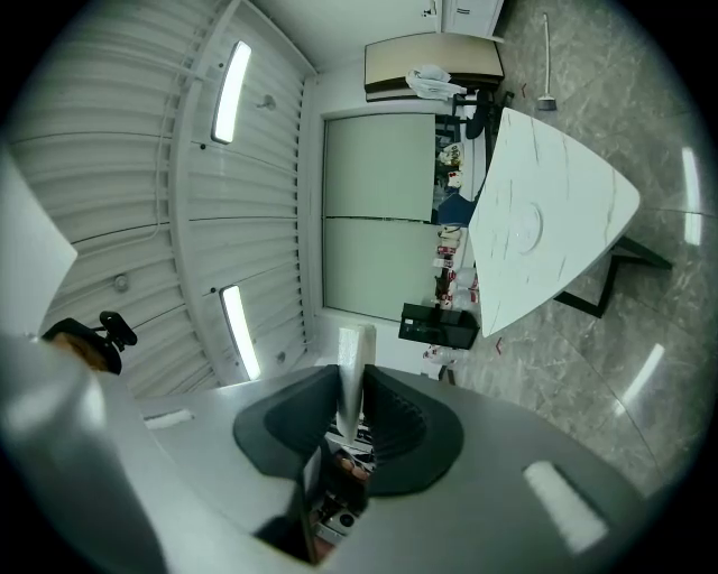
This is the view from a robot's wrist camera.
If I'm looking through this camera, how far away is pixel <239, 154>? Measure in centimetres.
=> Somewhere near 152.3 cm.
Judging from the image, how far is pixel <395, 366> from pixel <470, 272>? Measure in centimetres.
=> My estimate is 252.8 cm.
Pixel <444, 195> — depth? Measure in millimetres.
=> 2427 mm from the camera.
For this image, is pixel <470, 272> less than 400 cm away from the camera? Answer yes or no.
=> yes
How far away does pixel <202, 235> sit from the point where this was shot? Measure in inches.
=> The camera is 54.4 in from pixel <202, 235>.
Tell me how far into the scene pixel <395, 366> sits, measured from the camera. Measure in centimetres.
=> Somewhere near 348.5 cm.
